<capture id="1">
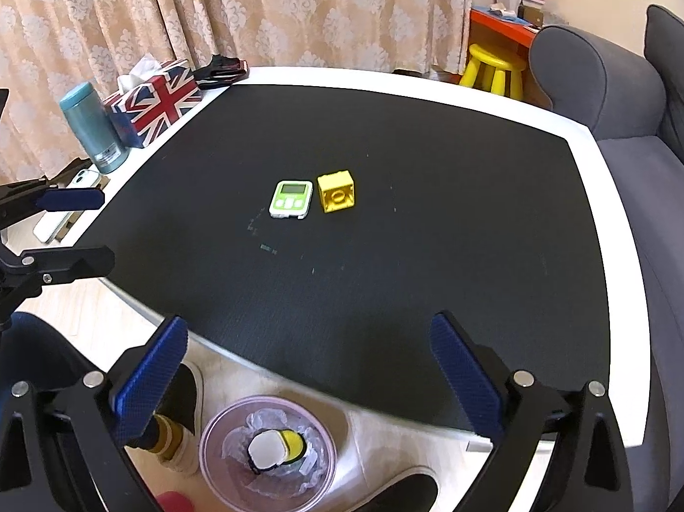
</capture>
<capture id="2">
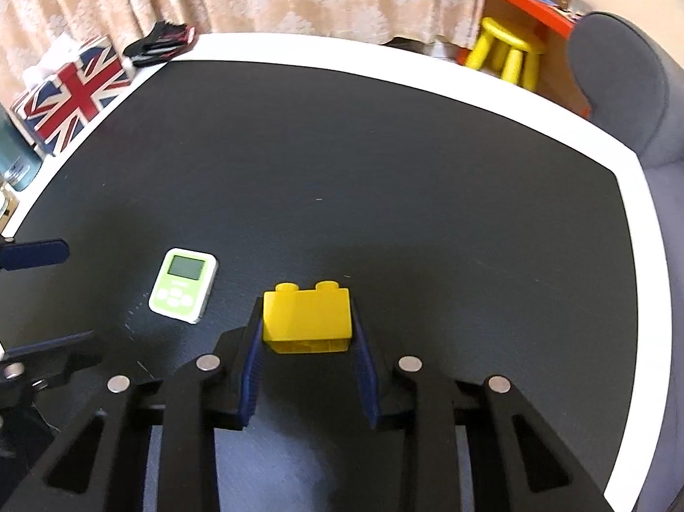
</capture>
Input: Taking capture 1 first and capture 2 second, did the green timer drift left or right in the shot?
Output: left
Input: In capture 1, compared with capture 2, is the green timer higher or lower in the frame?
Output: higher
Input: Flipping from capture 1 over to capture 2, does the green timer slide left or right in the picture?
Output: left
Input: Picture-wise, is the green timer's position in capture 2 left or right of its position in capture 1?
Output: left
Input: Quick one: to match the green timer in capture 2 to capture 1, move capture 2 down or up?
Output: up
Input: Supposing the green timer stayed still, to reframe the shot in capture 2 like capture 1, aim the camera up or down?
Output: down
